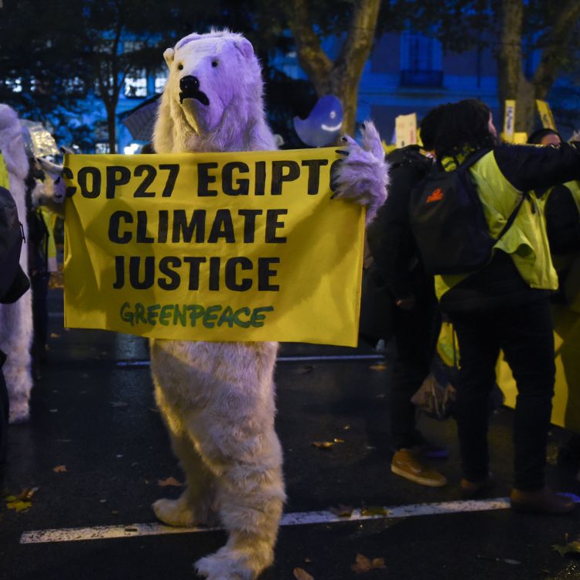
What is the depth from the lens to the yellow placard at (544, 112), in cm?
769.1
